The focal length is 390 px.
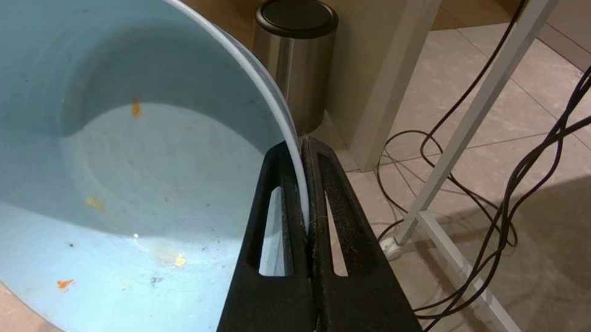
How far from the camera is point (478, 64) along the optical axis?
1.459 meters

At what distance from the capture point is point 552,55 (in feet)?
5.135

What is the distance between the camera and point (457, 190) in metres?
1.042

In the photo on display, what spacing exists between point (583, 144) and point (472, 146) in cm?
37.3

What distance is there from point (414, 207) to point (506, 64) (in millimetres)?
318

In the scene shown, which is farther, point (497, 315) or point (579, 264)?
point (579, 264)

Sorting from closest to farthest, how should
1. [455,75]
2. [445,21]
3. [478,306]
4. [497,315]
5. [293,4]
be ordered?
[497,315] → [478,306] → [293,4] → [455,75] → [445,21]

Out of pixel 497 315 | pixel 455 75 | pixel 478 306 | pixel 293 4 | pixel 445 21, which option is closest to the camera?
pixel 497 315

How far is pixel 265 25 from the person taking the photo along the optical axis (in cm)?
91.9

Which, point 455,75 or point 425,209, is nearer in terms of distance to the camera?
point 425,209

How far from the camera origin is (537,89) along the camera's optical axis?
1.400 meters

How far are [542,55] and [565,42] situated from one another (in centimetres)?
9.6

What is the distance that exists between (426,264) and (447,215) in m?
0.160

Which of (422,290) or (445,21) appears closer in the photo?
(422,290)

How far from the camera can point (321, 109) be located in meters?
1.107

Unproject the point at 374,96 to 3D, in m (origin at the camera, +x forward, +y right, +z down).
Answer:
(0.925, 0.179, -0.160)

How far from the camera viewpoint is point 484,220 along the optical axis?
0.991 meters

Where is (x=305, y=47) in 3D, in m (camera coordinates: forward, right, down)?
(0.910, 0.020, -0.273)

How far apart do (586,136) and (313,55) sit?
3.043 feet

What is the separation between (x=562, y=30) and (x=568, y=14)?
0.183ft

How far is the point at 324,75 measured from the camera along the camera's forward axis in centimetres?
101.4

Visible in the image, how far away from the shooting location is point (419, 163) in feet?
3.580

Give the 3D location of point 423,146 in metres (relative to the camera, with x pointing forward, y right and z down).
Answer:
(1.136, 0.358, -0.054)
